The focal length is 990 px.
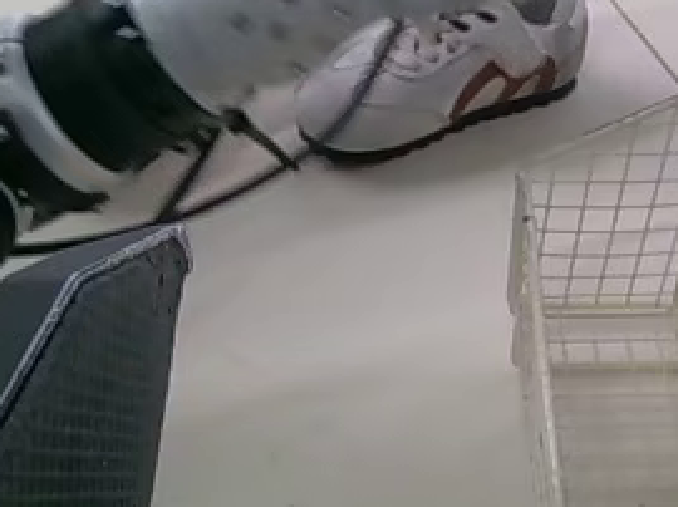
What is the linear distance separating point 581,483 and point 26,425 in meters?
0.327

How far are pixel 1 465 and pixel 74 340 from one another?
0.044 ft

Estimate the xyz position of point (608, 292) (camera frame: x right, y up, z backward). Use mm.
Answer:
(119, -17, -424)

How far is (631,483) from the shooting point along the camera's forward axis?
1.196 ft

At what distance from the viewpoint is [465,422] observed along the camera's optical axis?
1.279ft

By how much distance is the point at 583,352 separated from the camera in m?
0.406

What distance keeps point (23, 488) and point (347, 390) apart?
1.113ft

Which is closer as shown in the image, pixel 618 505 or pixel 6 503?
pixel 6 503

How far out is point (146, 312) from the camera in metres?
0.094

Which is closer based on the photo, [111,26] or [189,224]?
[111,26]

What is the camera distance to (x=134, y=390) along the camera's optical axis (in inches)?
3.52

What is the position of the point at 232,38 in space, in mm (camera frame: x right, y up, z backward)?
(-32, 65, -301)

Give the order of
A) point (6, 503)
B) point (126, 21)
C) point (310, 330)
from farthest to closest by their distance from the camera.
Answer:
point (310, 330)
point (126, 21)
point (6, 503)

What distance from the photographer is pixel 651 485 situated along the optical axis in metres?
0.363

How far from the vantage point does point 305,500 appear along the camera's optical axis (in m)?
0.372

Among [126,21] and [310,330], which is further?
[310,330]

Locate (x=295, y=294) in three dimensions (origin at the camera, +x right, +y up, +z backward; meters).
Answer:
(-0.019, -0.018, -0.441)

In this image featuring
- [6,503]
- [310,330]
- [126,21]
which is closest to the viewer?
[6,503]

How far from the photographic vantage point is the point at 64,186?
13.07 inches

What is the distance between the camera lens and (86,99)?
31.2 cm

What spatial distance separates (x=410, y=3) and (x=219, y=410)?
187mm

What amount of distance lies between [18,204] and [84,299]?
0.269 m
